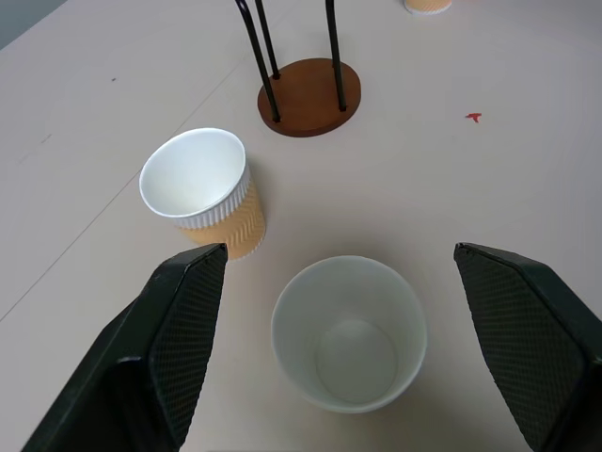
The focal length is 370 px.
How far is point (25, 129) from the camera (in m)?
0.452
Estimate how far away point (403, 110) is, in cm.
34.0
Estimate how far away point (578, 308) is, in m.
0.065
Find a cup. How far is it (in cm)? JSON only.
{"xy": [198, 184], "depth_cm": 27.2}
